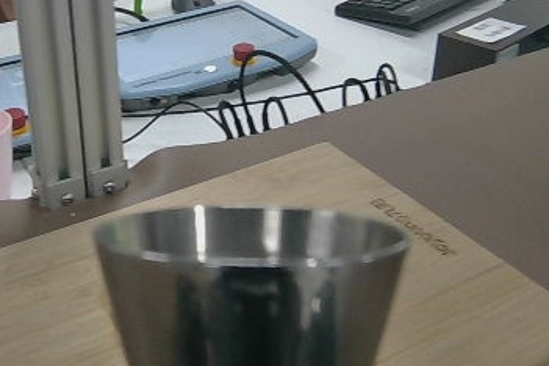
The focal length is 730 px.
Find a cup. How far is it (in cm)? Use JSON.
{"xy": [249, 310], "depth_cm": 12.6}
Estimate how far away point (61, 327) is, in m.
0.407
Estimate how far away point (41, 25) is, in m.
0.477
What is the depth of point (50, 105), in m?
0.502
